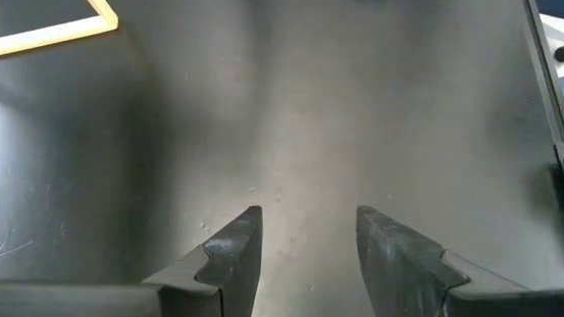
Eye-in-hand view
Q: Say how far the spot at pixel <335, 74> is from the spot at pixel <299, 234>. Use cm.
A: 17.3cm
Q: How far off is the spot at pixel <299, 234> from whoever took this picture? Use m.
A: 0.292m
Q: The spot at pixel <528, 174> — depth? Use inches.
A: 11.5in
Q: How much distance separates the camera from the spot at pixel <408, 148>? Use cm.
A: 31.3cm
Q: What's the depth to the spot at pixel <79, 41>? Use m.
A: 0.415m
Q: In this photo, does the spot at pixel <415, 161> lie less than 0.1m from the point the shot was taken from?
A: no
